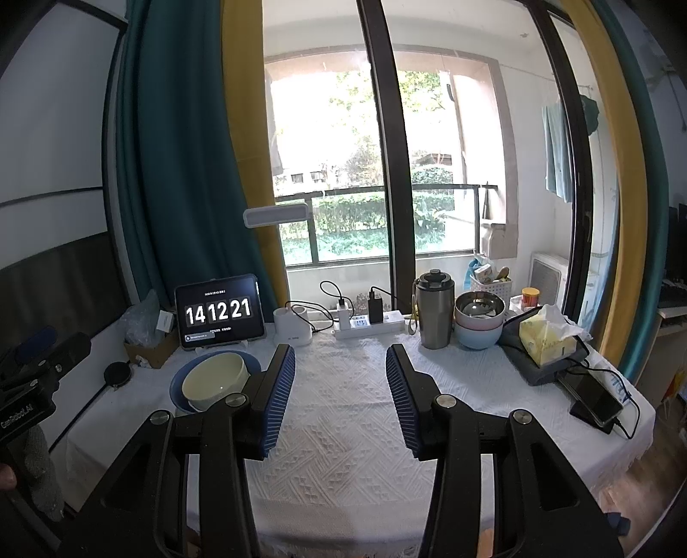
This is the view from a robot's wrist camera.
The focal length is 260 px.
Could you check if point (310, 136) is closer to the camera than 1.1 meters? No
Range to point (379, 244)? 2.3 meters
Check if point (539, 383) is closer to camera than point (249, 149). Yes
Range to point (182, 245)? 0.7 meters
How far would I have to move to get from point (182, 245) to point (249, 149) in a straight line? 0.3 meters
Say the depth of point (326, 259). 2.3 meters
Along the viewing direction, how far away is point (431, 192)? 2.1 meters
